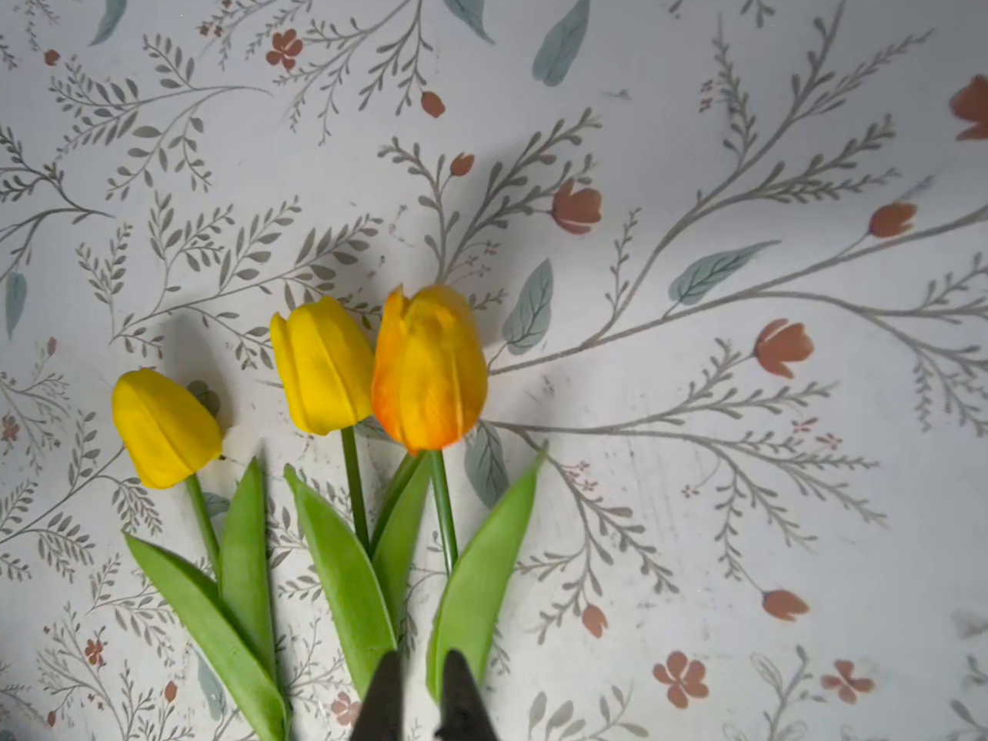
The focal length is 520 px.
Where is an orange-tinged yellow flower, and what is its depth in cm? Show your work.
Location: (431, 378)
Edges: (375, 369), (487, 369)
Apparent size = 487 − 375 = 112 px
Actual size ≈ 3.2 cm
Distance = focal length × actual size / apparent size = 520 × 3.2 / 112 = 14.9 cm
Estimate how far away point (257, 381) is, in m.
0.211
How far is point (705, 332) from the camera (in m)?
0.157
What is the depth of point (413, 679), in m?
0.199
